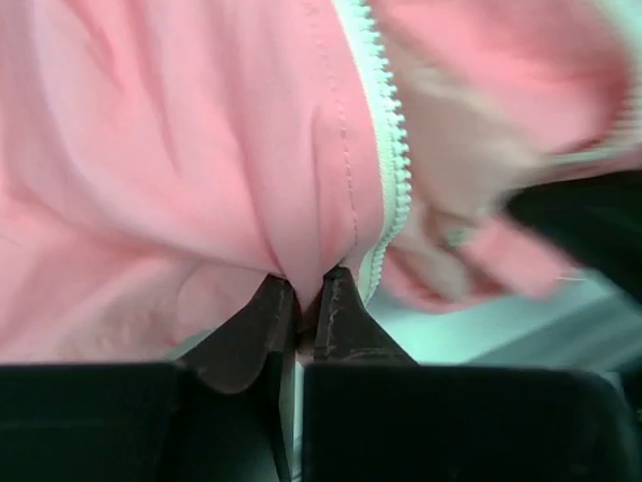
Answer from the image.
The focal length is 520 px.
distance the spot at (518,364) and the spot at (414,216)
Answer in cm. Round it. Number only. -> 20
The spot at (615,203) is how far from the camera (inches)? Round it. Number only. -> 7
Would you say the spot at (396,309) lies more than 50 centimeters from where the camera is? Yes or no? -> no
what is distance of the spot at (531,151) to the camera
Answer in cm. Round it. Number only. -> 17
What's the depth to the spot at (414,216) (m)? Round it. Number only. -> 0.20
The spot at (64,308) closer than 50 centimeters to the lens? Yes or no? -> yes
